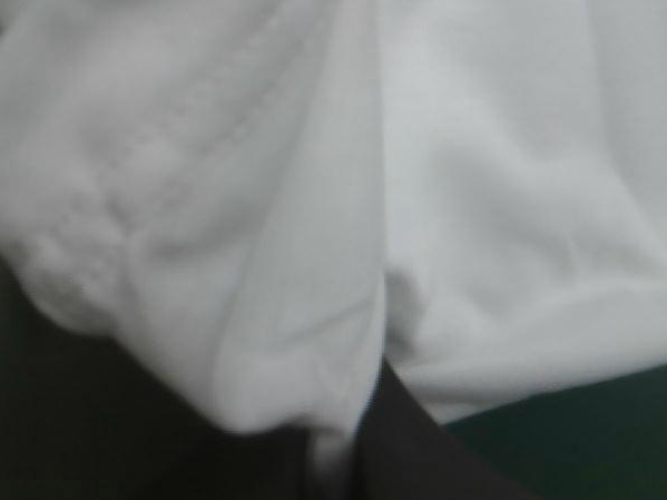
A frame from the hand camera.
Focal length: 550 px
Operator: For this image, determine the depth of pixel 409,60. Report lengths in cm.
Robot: 11 cm.
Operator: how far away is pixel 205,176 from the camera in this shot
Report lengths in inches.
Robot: 4 in.
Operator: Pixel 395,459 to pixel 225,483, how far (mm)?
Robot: 21 mm.
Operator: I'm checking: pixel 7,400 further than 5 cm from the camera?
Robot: Yes.
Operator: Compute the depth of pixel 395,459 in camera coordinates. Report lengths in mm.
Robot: 72 mm.
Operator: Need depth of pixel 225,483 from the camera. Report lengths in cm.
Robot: 7 cm.
